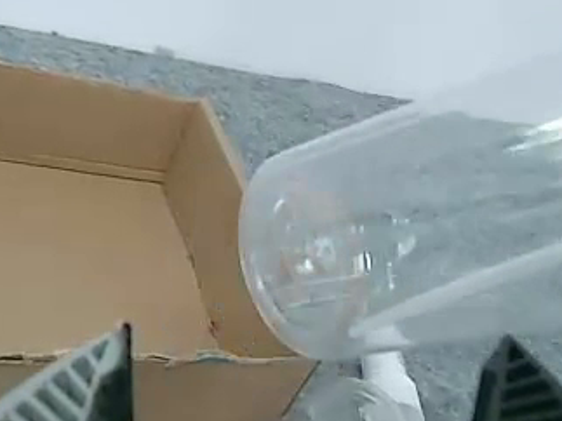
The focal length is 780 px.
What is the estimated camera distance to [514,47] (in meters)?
0.616

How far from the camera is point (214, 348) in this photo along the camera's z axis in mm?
317

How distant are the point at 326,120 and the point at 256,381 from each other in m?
0.277

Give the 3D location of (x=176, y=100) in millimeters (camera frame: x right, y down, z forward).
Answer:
(-49, -52, 365)

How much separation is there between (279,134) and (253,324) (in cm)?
19.7

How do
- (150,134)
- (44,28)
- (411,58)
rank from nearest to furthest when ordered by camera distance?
(150,134)
(44,28)
(411,58)

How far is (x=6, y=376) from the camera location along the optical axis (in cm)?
22.6

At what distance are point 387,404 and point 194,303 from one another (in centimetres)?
8.9

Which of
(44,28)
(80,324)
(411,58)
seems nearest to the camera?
(80,324)

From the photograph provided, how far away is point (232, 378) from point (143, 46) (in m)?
0.305

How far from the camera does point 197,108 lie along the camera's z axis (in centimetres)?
36.6

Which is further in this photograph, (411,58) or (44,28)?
(411,58)

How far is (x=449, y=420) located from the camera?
33.4 centimetres

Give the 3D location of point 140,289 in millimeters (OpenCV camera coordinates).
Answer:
(-59, 33, 325)

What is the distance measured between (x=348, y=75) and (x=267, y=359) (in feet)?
1.170

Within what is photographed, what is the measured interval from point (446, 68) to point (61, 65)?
298mm

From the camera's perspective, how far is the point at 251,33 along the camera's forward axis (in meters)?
0.530

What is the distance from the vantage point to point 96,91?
34.8 centimetres

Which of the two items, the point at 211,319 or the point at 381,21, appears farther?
the point at 381,21

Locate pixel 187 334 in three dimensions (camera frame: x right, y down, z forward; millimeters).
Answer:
(-38, 51, 316)

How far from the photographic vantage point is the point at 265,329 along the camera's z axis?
289 mm

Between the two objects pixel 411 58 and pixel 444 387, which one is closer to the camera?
pixel 444 387

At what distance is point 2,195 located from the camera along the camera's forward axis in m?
0.337
